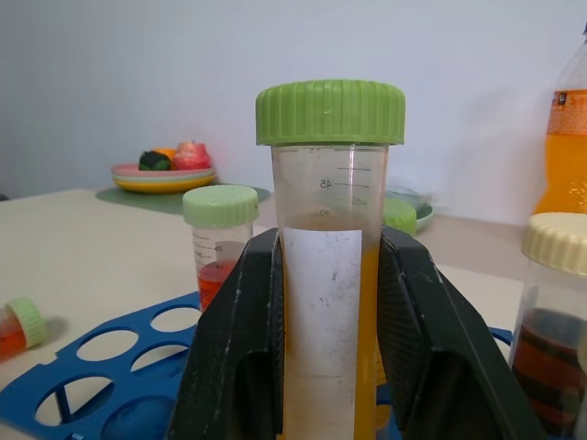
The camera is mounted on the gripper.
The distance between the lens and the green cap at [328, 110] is 7.1 centimeters.
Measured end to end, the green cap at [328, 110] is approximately 3.2 centimeters.
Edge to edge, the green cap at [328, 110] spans 1.2 centimeters.
